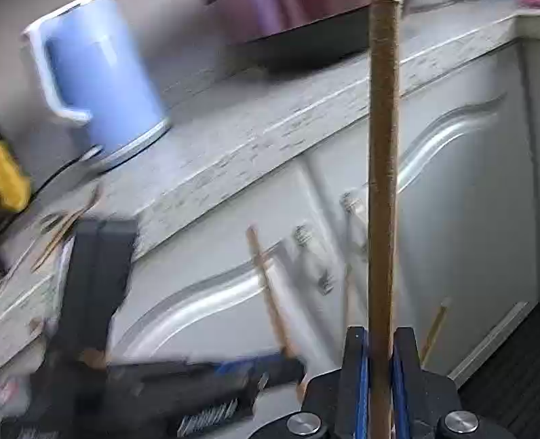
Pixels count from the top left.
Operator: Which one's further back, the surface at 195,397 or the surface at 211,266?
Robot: the surface at 211,266
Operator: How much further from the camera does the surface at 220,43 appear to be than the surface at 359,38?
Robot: about 297 mm
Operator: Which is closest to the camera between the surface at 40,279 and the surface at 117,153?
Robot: the surface at 40,279
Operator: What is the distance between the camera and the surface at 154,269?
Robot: about 422 mm
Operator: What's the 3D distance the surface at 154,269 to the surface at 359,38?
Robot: about 392 mm
